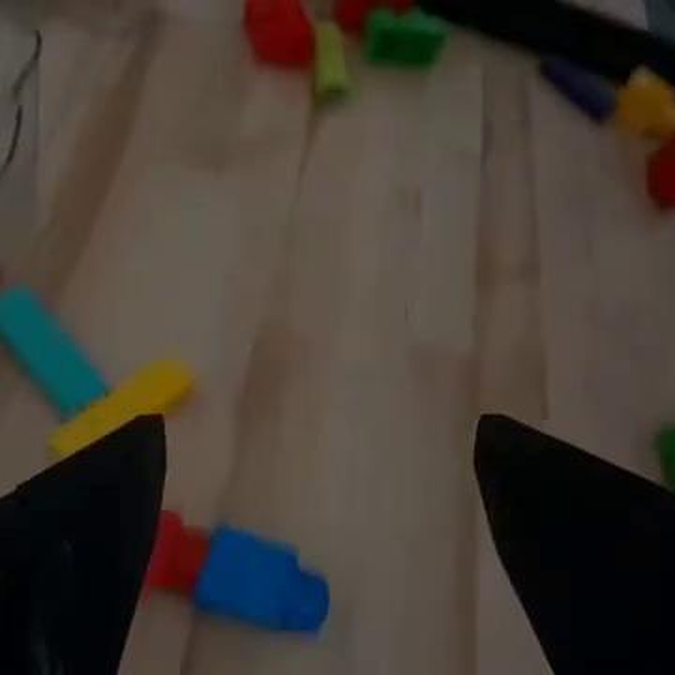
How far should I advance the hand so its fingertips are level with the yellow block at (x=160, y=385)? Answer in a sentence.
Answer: The remaining forward travel before the fingers are even with the yellow block at (x=160, y=385) is 184 mm.
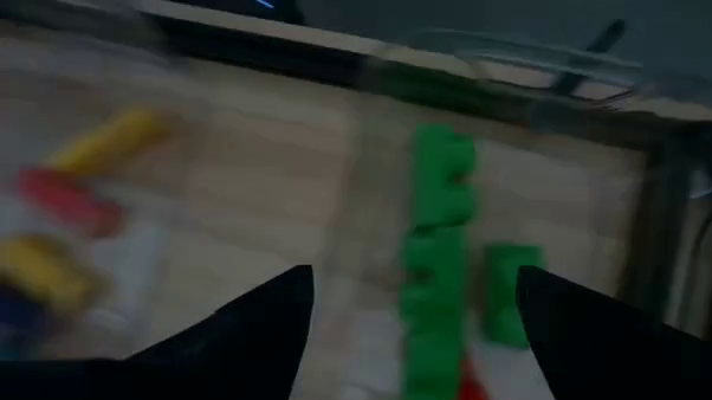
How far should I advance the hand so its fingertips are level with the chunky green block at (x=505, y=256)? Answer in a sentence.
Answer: The remaining forward travel before the fingers are even with the chunky green block at (x=505, y=256) is 112 mm.
